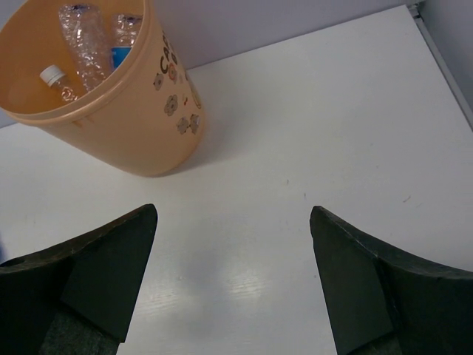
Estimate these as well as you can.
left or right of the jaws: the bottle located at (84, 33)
Left.

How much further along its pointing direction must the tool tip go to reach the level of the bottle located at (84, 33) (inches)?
Approx. 12.6 inches.

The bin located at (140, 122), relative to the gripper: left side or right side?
Left.

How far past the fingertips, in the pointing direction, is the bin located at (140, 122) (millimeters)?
Approx. 219 millimeters.

